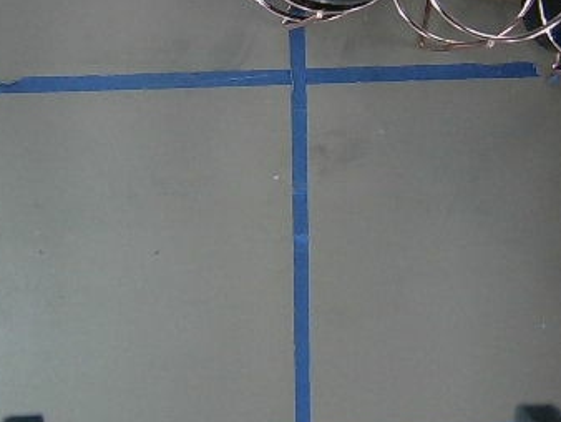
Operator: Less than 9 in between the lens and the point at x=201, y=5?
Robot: no
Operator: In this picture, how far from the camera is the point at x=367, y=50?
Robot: 483 mm
